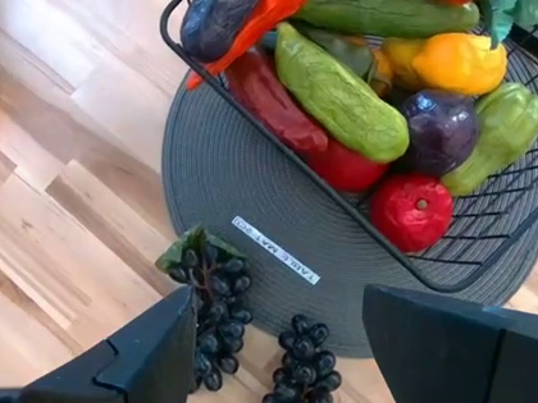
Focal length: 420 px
> Suppose the picture is reflected across a vertical line. Would the dark purple eggplant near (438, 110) then sit to the left or right of the orange toy carrot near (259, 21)?
Left.
> If you edit the photo so the orange toy carrot and the red pepper near (410, 211) trade places, would the red pepper near (410, 211) then be on the left or right of the orange toy carrot?
Left.
> Would turning the camera left swing it toward or away from the red pepper near (410, 211)?
Away from.
> Seen from the camera, would moving rightward make the gripper's sideways miss of the dark purple eggplant worse?
No.
